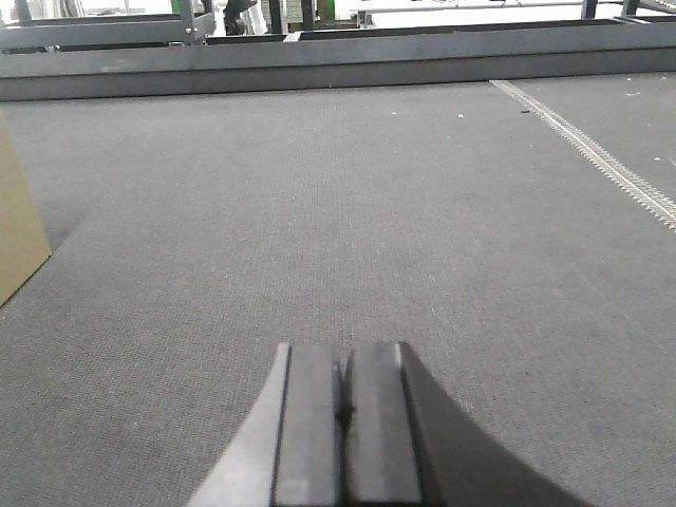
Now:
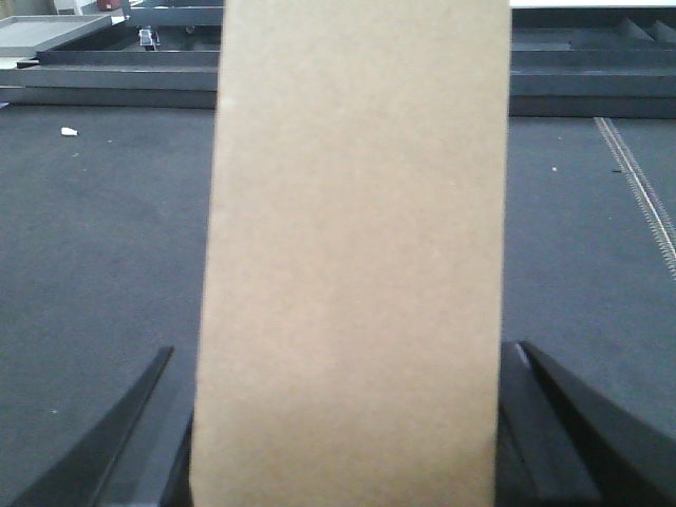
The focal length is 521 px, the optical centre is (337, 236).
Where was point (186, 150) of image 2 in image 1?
[21, 136]
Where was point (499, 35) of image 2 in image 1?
out of view
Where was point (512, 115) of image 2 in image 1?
[407, 80]
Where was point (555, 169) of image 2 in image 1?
[461, 116]
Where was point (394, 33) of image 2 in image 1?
out of view
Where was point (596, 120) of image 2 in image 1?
[492, 82]
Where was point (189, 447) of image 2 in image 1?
out of view
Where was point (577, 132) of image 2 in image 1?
[476, 90]
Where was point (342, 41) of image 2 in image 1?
out of view
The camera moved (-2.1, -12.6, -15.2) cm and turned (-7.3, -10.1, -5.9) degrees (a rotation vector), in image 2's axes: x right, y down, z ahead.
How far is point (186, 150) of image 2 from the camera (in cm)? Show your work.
Match in image 1: (21, 136)
Lens distortion: small
Without the rotation = (21, 136) rotated by (7.3, 10.1, 5.9) degrees = (141, 50)
Shift in y = 50 − 150 = -100 px
Pixels from centre = 50 − 236 = -186 px
Depth = (focal length × move down − pixels from centre × move ahead) ÷ shift = (521 × (-12.6) − (-186) × (-15.2)) ÷ (-100) = (-6564.6 − 2827.2) ÷ (-100) = -9391.8 ÷ (-100) = 93.9 cm
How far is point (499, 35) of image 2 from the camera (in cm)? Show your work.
Match in image 1: out of view, so can't triangulate
Depth by eye ≈ 9.3 cm
